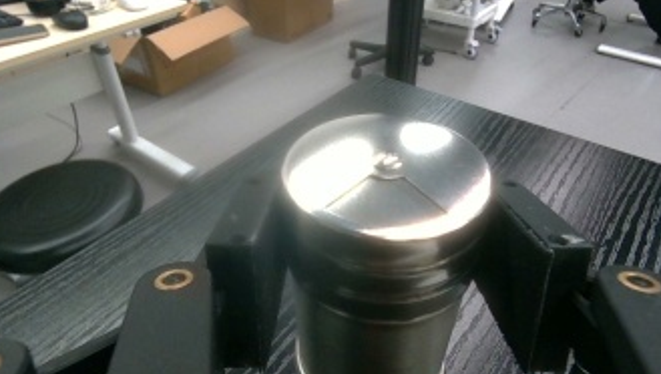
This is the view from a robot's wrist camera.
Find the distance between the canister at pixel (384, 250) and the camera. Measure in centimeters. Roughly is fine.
6
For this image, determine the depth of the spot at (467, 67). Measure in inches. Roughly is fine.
92
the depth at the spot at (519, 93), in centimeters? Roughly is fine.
211
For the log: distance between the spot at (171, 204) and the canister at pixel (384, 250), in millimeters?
154
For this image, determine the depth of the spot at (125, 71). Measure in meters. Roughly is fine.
2.13
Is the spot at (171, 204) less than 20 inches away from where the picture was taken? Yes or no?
Yes
